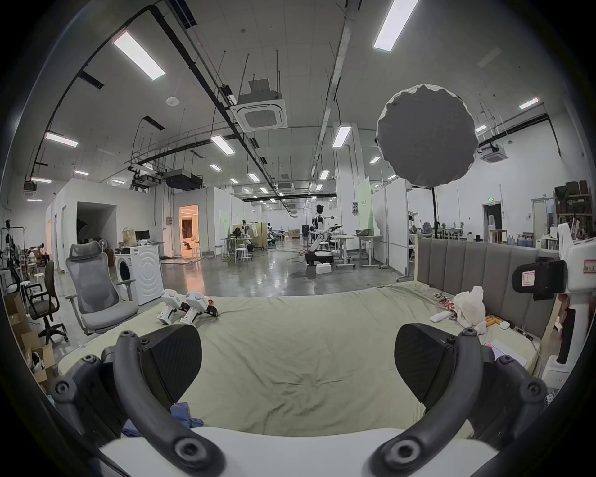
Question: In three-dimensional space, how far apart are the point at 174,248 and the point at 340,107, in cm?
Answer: 904.1cm.

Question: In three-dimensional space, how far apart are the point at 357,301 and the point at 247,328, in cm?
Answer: 67.4cm.

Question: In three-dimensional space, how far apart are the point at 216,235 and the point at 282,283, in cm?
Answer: 503.5cm.

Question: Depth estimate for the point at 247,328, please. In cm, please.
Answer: 77.5cm.

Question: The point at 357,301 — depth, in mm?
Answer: 1030mm.

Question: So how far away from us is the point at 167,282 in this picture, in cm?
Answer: 323.6cm.

